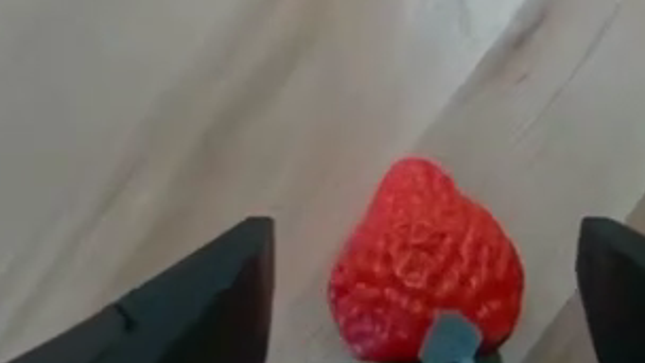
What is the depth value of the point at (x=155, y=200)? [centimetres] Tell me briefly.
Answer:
12.9 cm, roughly.
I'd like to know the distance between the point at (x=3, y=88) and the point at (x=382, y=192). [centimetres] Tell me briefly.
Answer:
Around 7.1 cm, point to point.
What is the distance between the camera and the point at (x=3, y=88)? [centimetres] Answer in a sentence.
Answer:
It's 12.6 cm away.
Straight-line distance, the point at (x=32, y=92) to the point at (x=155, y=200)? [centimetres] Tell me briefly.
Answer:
approx 2.9 cm
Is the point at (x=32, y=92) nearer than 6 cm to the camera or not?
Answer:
no
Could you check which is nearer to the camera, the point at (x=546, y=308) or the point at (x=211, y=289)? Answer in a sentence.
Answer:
It's the point at (x=211, y=289).
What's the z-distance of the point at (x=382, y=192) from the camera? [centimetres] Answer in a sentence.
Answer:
The depth is 12.8 cm.
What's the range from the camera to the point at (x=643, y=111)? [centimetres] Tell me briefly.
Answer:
Roughly 13.6 cm.
